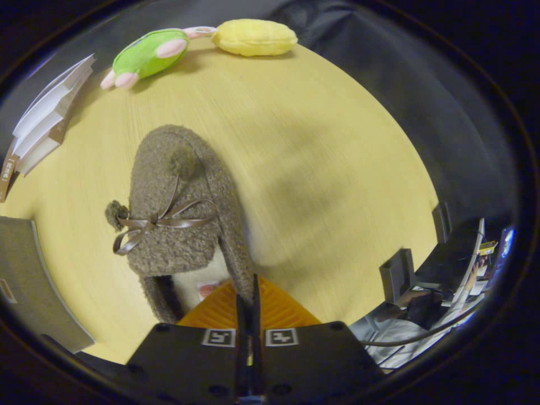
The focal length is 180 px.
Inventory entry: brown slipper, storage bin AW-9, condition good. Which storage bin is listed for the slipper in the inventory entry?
AW-9
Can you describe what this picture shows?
A wide-angle view from above a gripper shows a fuzzy brown slipper on a light wooden table, with green and yellow soft items near the far edge and books to the left.
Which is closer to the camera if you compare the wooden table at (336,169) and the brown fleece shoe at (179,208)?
That's the brown fleece shoe.
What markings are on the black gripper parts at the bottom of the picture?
Each side has a small square black-and-white marker on it.
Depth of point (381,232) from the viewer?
Approximately 0.205 m.
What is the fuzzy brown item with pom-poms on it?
A slipper-like shoe
